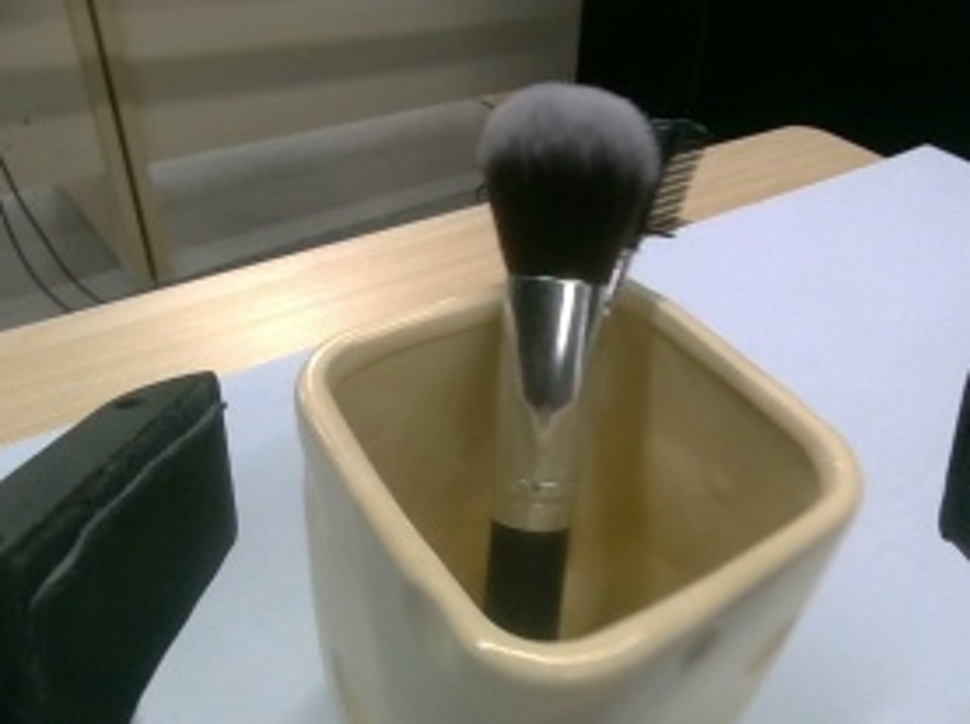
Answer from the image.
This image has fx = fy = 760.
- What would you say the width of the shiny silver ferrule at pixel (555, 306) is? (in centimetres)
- The shiny silver ferrule at pixel (555, 306): about 1.7 centimetres.
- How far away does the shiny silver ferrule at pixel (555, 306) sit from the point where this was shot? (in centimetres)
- It's roughly 14.9 centimetres from the lens.
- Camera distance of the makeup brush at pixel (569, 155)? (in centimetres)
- It's roughly 14.2 centimetres from the lens.
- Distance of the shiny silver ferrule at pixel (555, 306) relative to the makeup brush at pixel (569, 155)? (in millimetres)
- It's about 29 millimetres.
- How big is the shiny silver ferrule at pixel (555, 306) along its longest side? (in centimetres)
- 5.0 centimetres, roughly.
